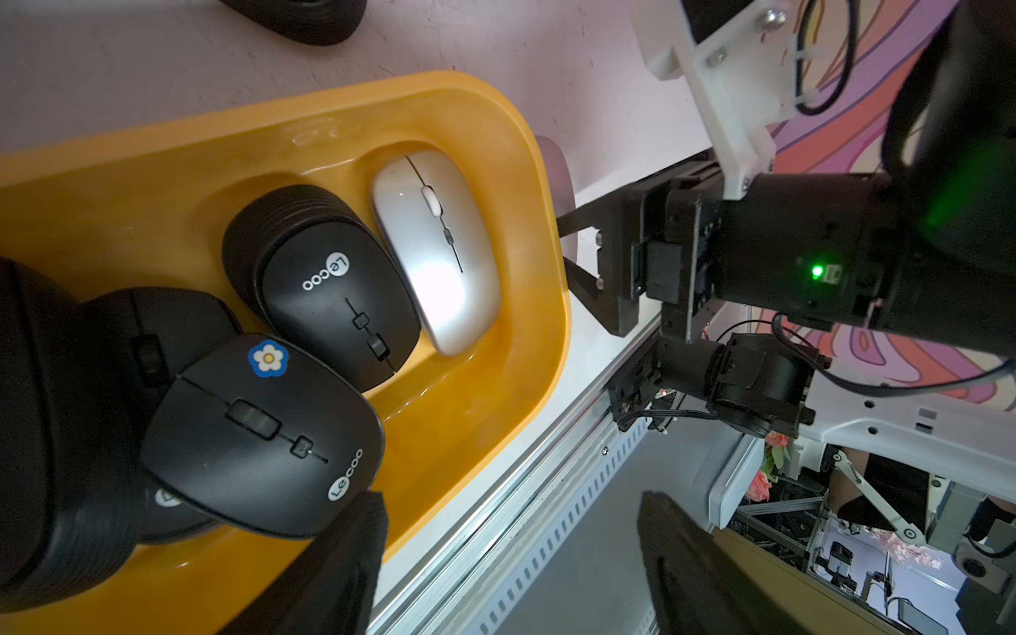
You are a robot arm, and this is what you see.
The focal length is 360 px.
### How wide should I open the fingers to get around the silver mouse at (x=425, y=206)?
A gripper closing on the silver mouse at (x=425, y=206) needs an opening of about 2.1 inches.

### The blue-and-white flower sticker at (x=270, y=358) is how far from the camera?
In this image, the depth of the blue-and-white flower sticker at (x=270, y=358) is roughly 5.2 inches.

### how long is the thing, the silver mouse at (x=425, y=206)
Measured along its longest side, the silver mouse at (x=425, y=206) is about 4.1 inches.

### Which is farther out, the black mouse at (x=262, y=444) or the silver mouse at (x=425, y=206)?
Ranking the black mouse at (x=262, y=444) and the silver mouse at (x=425, y=206) by depth, the farther comes out as the silver mouse.

